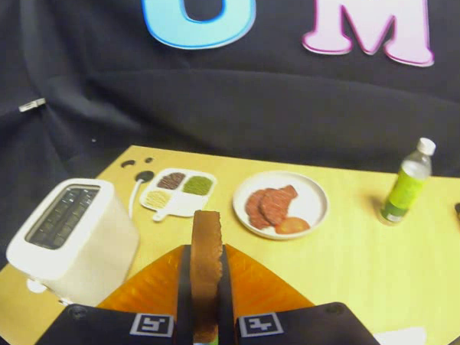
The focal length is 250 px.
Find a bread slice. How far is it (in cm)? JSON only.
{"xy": [205, 255], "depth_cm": 10.7}
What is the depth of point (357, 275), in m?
0.34
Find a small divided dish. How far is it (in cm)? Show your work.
Position in the image: (178, 193)
Endpoints: (140, 198), (213, 188)
Size in the image = √((213 - 140)² + (198 - 188)²) = 74 px
True size ≈ 17.5 cm
Distance from the camera = focal length × true size / size in the image = 250 × 17.5 / 74 = 59.1 cm
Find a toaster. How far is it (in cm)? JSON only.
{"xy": [73, 240], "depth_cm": 27.5}
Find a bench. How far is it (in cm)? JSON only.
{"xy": [385, 264], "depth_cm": 33.8}
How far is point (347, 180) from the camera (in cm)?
58.0
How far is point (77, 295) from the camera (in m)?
0.25
